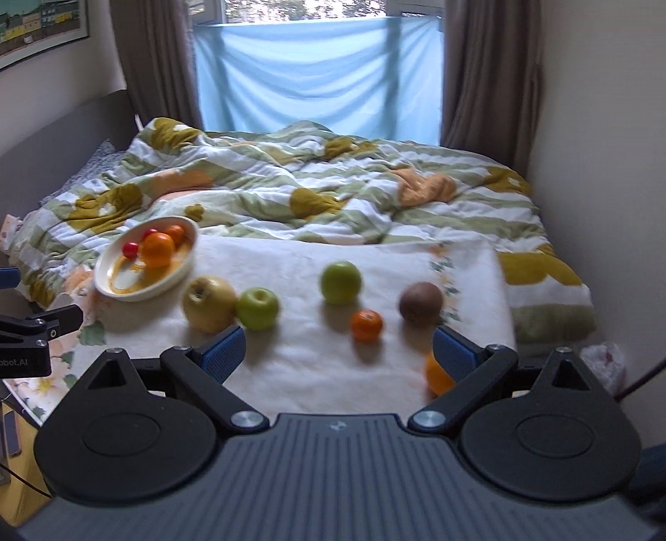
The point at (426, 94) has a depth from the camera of 1.317 meters.
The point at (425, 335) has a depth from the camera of 0.335 meters.
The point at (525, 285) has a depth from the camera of 0.509 meters.
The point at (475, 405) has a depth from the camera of 0.062 meters.
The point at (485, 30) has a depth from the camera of 0.894 meters.
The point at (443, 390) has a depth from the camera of 0.262 meters.
